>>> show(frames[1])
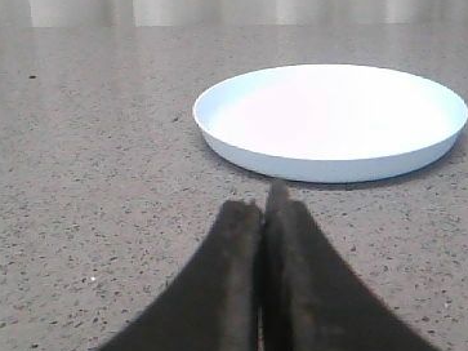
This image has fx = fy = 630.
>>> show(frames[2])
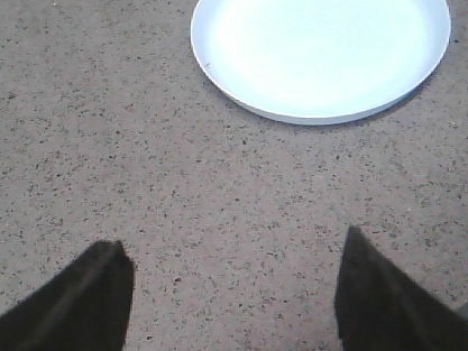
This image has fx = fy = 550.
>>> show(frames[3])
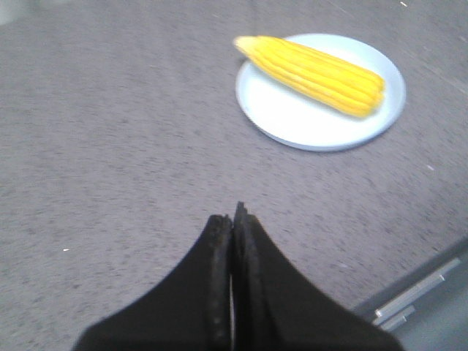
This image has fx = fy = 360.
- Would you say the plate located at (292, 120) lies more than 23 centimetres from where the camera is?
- yes
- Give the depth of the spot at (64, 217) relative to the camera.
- 35.7 centimetres
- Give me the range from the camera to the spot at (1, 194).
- 38.2 centimetres
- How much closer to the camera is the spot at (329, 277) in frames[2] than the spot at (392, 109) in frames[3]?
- 7.9 centimetres
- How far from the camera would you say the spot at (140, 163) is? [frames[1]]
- 40.3 centimetres
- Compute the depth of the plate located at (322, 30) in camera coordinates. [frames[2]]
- 40.6 centimetres
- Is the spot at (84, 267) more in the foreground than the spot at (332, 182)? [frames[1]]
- yes
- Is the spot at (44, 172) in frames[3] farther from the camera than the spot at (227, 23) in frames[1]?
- no
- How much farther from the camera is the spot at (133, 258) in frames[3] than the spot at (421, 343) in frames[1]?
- 24.8 centimetres
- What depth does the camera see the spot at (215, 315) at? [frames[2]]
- 30.2 centimetres
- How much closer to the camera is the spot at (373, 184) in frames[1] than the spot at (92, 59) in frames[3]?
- 15.2 centimetres
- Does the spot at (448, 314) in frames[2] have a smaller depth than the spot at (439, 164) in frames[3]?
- yes
